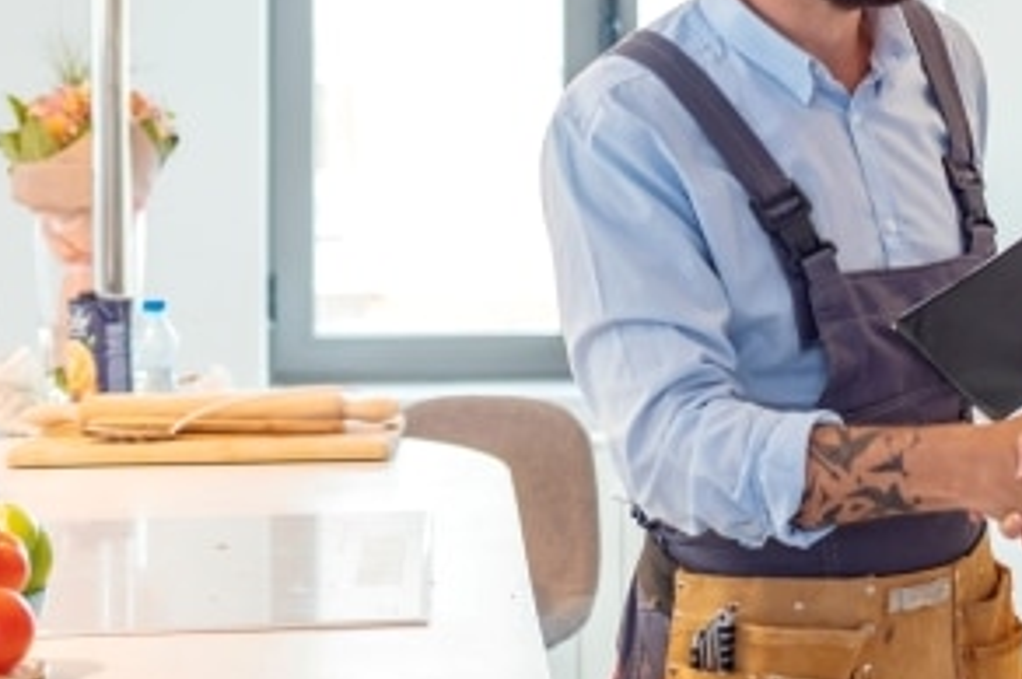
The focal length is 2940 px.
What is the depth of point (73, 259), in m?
4.215
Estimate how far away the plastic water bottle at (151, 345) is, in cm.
403.1
